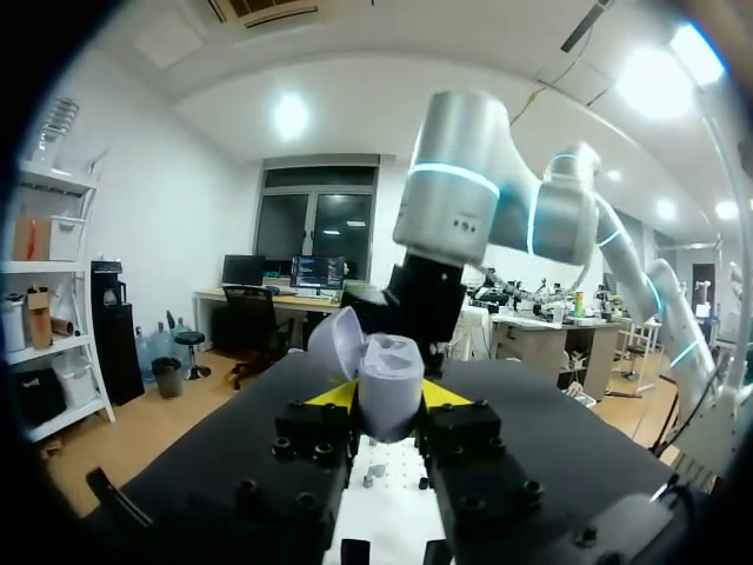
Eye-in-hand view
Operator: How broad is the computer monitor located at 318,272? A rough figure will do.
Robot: I'd say 33 cm.
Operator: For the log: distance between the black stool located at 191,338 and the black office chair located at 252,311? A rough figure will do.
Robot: Estimated: 72 cm.
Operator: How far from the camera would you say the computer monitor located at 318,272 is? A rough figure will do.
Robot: Somewhere near 243 cm.
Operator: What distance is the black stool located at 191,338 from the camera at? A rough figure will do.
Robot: About 160 cm.
